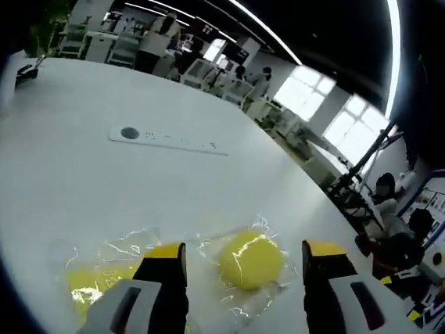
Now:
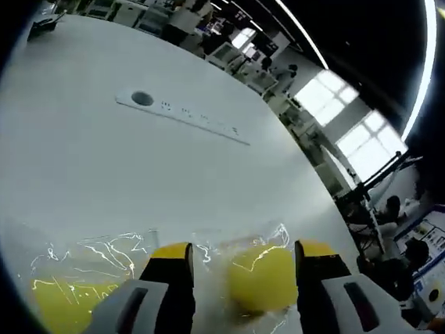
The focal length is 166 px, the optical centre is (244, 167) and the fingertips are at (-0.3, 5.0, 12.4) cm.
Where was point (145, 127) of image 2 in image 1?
[137, 156]
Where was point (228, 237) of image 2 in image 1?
[219, 230]
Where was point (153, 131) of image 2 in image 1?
[144, 158]
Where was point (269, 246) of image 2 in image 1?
[255, 234]
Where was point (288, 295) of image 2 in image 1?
[275, 273]
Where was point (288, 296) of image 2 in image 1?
[275, 274]
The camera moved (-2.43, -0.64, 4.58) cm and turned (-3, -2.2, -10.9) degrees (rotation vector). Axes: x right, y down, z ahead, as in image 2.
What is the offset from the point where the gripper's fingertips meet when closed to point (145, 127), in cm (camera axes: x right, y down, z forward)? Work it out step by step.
Same point in image 1: (137, 156)
Lens distortion: too large to triangulate
Depth ≈ 19.8 cm
Right of the camera ≈ -13.8 cm
Down from the camera ≈ -5.6 cm
Offset = (right, down, depth) − fingertips = (-13.8, -5.6, 19.8) − (-0.3, 5.0, 12.4) = (-13.5, -10.6, 7.4) cm
Is that point where the fingertips would close? no
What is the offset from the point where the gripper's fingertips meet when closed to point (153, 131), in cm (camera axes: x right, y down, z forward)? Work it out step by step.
Same point in image 1: (144, 158)
Lens distortion: too large to triangulate
Depth ≈ 20.5 cm
Right of the camera ≈ -12.8 cm
Down from the camera ≈ -5.1 cm
Offset = (right, down, depth) − fingertips = (-12.8, -5.1, 20.5) − (-0.3, 5.0, 12.4) = (-12.5, -10.1, 8.1) cm
Is that point where the fingertips would close? no
